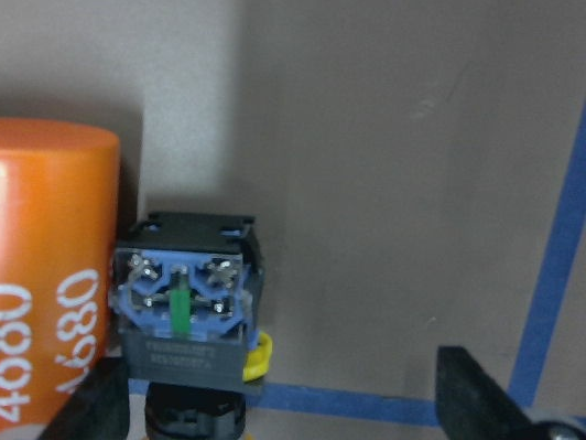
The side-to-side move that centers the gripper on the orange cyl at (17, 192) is 0.059 metres to the left.
